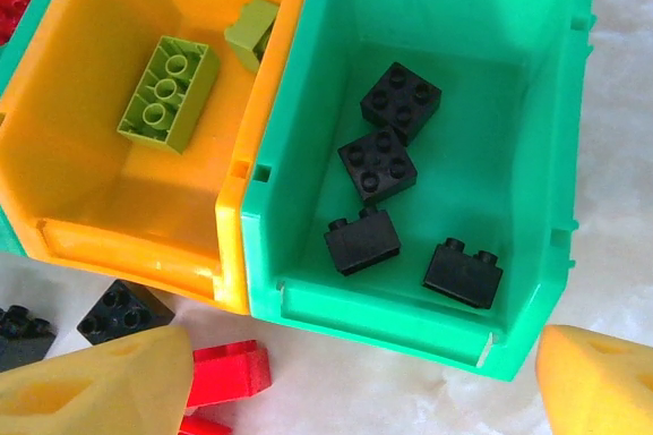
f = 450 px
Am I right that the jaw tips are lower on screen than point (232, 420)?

No

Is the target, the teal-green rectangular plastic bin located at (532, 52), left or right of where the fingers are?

right

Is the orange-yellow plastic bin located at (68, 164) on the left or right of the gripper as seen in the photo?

left

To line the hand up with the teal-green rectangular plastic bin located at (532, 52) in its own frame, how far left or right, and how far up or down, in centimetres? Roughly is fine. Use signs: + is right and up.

9, 3

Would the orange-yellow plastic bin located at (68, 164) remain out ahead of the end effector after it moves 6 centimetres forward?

Yes

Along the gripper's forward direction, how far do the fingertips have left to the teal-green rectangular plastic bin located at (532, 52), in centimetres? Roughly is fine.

18

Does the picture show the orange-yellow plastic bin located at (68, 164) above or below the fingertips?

Above

